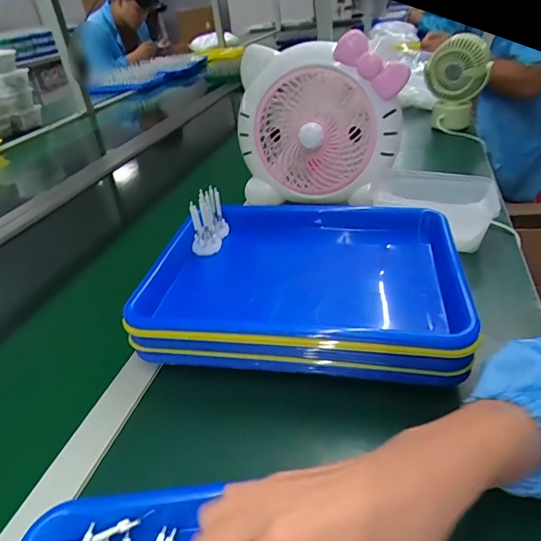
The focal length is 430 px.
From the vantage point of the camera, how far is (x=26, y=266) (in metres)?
1.47

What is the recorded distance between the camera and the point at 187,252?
53.3 cm

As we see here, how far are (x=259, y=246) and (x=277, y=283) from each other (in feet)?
0.19

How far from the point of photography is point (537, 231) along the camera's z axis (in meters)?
0.92

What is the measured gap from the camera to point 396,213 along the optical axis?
0.53 m

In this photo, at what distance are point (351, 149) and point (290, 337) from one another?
1.180 feet

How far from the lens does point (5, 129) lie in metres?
1.22

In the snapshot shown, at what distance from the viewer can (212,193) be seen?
21.03 inches

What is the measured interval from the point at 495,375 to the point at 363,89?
1.303 ft

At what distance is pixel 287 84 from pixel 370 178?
178 millimetres

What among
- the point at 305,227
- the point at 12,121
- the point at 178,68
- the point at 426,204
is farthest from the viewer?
the point at 178,68

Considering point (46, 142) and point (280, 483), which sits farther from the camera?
point (46, 142)

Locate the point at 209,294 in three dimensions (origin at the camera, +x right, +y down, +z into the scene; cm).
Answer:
(-7.3, 2.9, 52.3)

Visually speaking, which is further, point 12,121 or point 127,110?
point 127,110

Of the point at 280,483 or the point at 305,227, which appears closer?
the point at 280,483

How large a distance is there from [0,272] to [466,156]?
1420mm

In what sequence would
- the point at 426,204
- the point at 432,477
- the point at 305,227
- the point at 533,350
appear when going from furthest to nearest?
the point at 426,204 → the point at 305,227 → the point at 533,350 → the point at 432,477

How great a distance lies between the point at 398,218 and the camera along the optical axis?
52.9 centimetres

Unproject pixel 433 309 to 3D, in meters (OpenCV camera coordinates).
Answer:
(0.158, 0.038, 0.421)

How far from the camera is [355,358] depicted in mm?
382

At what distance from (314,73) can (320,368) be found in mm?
402

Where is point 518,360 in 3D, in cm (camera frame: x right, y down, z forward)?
(17.3, 6.3, 30.3)

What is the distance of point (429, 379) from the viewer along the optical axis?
0.38m
